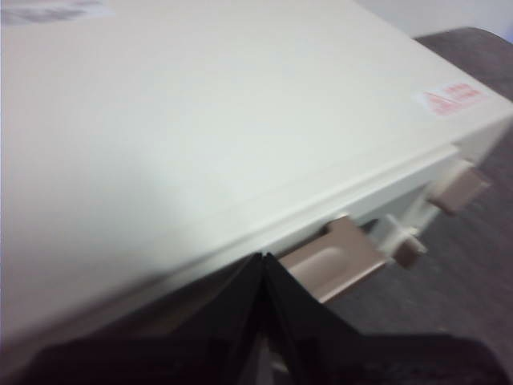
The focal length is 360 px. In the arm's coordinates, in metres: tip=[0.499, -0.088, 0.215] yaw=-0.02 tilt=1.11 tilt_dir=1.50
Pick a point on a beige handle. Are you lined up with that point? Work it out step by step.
Beige handle: pixel (341, 257)
Going straight down, the gripper lands at: (263, 288)
Error right in the picture ≈ 0.030 m
Error up in the picture ≈ 0.015 m
Picture right, in the arm's axes = (cos(yaw), sin(yaw)) = (cos(-0.02), sin(-0.02)) = (1.000, -0.020)
Picture up, in the arm's axes = (-sin(yaw), cos(yaw)) = (0.020, 1.000)
Move = error right × picture right + error up × picture up = 0.030 × (1.000, -0.020) + 0.015 × (0.020, 1.000) = (0.030, 0.014) m
Goal = tip + move = (0.499, -0.088) + (0.030, 0.014) = (0.529, -0.074) m
Distance to move = √(0.030² + 0.014²) = 0.033 m
Lined up (within 0.02 m)? 0.033 ≥ 0.02, so no
